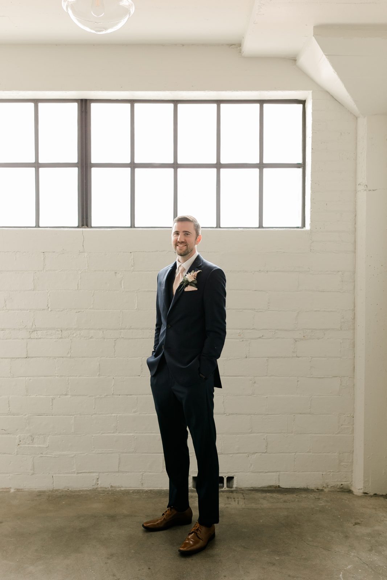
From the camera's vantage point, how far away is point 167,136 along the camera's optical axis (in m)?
3.43

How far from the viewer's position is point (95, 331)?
3299 mm

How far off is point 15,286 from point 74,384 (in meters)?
0.80

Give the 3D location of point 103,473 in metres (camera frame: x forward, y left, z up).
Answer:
(3.30, 0.62, -1.28)

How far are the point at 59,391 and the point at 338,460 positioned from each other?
199 cm

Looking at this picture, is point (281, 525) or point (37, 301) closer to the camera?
point (281, 525)

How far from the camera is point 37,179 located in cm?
342

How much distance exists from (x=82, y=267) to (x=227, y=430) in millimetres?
1508

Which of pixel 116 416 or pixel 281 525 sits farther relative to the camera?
pixel 116 416

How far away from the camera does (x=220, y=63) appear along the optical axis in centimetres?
326

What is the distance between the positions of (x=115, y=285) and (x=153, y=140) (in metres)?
1.08

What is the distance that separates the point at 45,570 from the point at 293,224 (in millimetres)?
2599

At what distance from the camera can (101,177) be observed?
3.43m

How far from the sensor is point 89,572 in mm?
2344

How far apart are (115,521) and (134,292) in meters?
1.44

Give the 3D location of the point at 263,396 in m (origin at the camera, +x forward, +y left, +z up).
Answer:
(3.30, -0.49, -0.74)

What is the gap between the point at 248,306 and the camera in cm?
328

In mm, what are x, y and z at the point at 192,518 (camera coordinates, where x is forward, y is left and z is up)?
(2850, 7, -1366)

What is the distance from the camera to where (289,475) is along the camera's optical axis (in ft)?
10.8

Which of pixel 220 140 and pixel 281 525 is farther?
pixel 220 140

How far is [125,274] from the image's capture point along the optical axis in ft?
10.8
